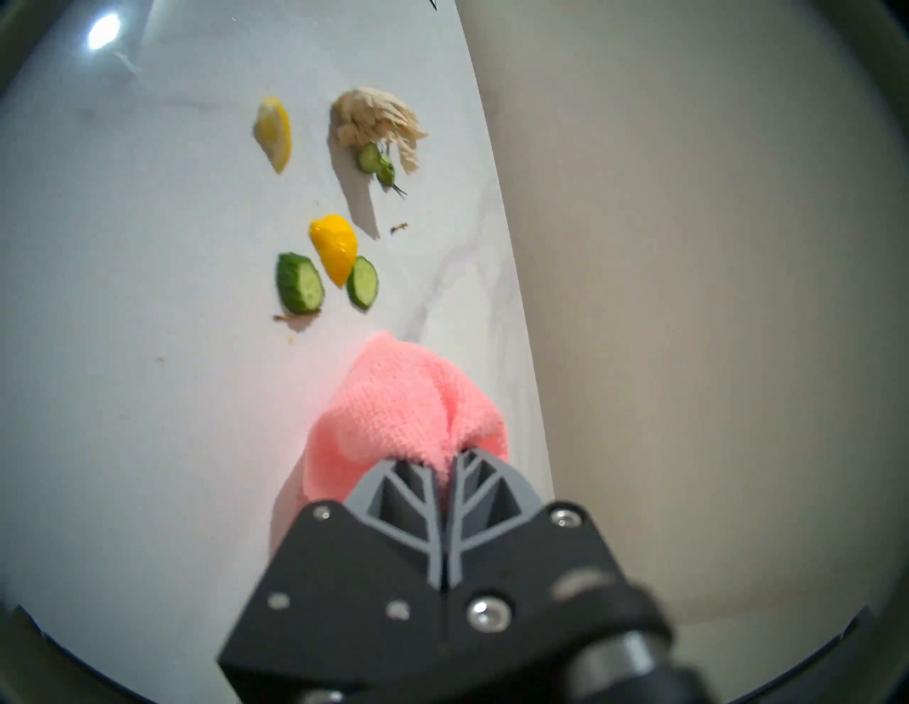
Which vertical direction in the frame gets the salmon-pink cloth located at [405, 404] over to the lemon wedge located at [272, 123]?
up

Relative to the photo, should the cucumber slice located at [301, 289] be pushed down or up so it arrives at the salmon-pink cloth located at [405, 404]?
down

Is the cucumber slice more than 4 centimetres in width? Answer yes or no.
No.

